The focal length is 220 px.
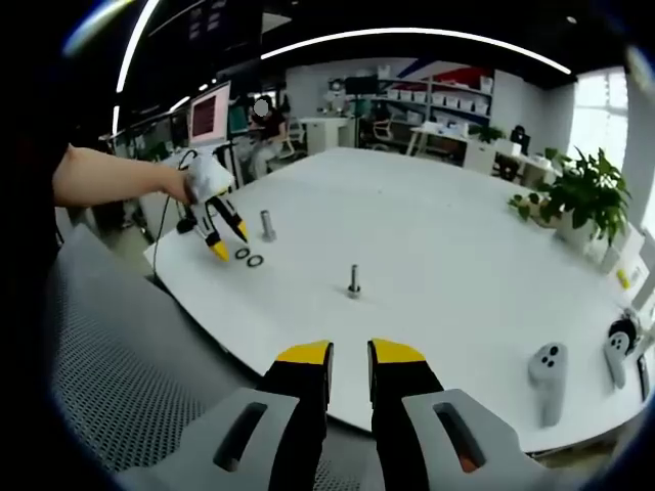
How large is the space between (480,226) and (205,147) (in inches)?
38.72

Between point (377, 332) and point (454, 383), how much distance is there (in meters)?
0.132

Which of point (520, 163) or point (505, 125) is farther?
point (505, 125)

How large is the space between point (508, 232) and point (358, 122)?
3.961m

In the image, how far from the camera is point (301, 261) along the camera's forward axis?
0.404 meters

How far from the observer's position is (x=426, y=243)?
446 mm

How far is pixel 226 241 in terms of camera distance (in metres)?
0.459

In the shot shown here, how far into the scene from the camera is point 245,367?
0.767 ft

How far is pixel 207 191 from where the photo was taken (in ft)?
0.955

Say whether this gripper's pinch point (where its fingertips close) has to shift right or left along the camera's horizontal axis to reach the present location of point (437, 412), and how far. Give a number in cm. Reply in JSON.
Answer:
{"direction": "right", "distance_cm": 2.1}

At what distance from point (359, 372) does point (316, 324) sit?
9.4 cm

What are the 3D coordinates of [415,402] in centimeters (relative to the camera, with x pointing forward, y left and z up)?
(5.4, -2.3, -5.2)

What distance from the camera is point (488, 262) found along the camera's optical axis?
0.391 metres

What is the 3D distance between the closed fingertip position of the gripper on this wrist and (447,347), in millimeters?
202

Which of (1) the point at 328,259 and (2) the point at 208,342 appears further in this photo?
(1) the point at 328,259

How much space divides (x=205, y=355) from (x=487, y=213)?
0.784 meters

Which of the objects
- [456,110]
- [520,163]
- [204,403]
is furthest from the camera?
[456,110]

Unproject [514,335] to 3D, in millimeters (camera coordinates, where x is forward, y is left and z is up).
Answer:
(246, -276, -146)

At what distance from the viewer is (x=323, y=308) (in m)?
0.316

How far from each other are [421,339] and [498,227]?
1.486ft

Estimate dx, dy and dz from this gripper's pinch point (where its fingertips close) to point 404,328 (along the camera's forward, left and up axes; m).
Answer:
(0.156, -0.076, -0.064)

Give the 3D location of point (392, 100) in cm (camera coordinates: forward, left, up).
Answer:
(440.4, -121.1, 357.3)

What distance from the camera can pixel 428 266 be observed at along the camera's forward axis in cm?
38.8

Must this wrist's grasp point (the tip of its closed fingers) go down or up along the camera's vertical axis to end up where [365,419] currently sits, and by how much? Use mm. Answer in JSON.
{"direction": "down", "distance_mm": 140}

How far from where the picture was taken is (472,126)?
2.470 meters

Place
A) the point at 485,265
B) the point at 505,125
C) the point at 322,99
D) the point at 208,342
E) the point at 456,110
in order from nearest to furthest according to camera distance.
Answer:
the point at 208,342 < the point at 485,265 < the point at 505,125 < the point at 456,110 < the point at 322,99
